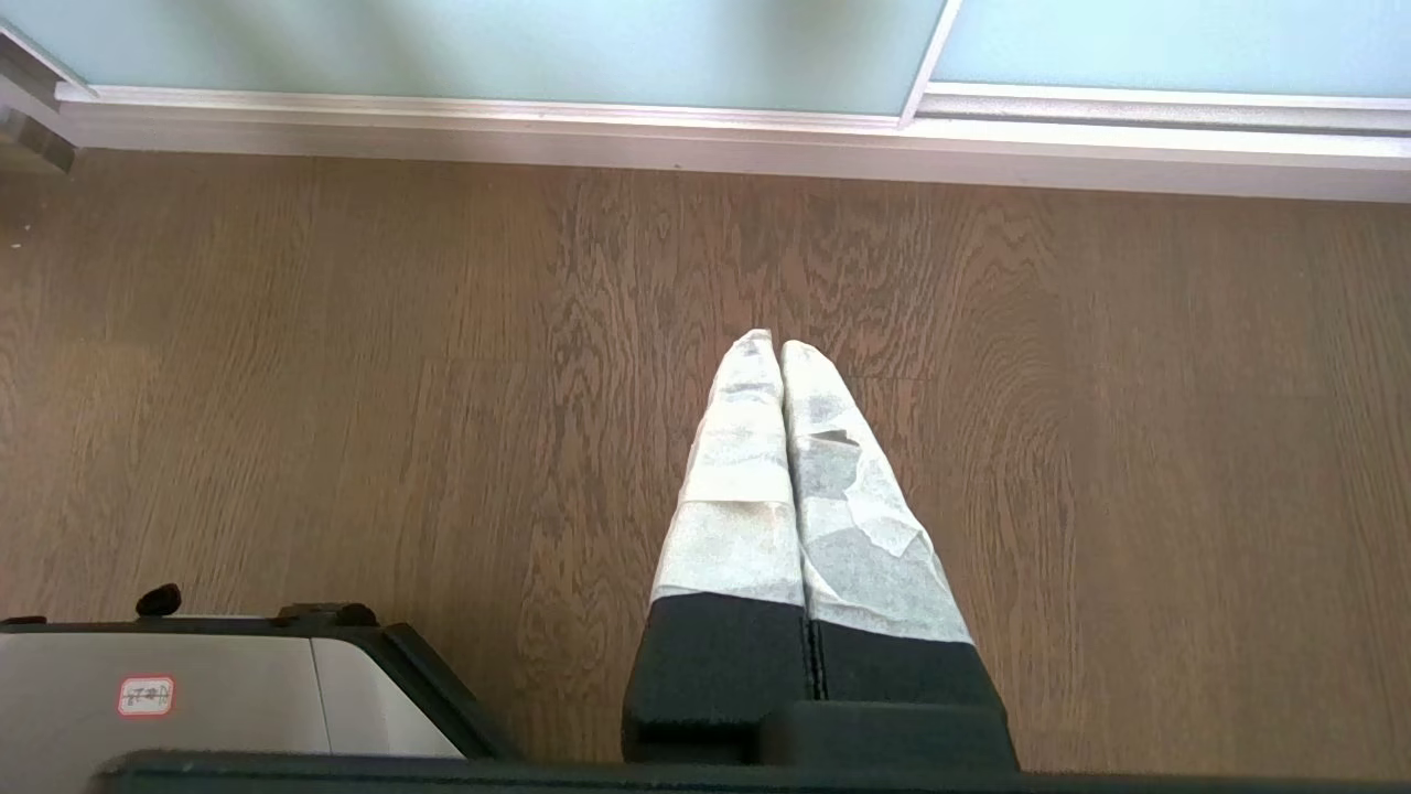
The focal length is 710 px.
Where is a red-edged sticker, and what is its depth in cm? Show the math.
Pixel: (144, 693)
Opposite edges: (118, 696), (173, 696)
Size in pixels = 173 − 118 = 55 px
True size ≈ 3.2 cm
Distance from the camera = focal length × true size / size in pixels = 710 × 3.2 / 55 = 41.3 cm
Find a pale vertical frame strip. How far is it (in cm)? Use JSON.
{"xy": [918, 95], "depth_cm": 64.5}
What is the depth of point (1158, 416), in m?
0.715
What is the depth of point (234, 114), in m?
0.724
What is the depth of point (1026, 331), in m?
0.732
